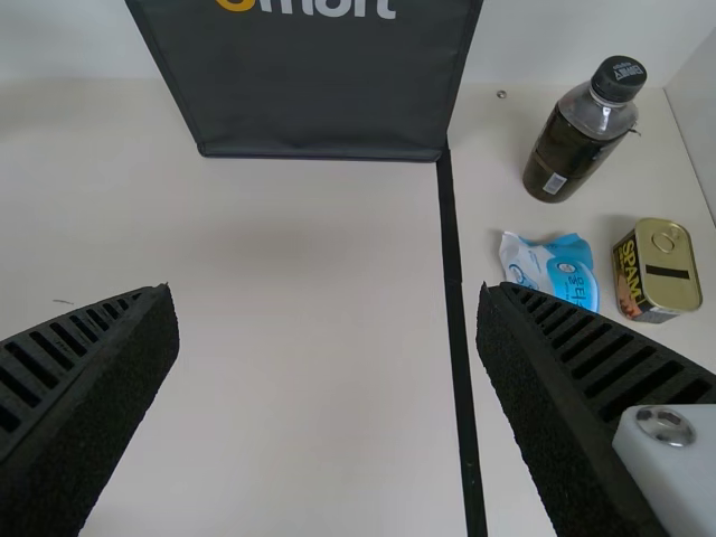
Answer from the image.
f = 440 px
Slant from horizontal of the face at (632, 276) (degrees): 89
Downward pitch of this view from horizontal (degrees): 66
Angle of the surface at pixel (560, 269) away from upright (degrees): 64
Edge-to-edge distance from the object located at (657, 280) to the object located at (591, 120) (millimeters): 67
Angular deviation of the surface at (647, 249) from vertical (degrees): 89
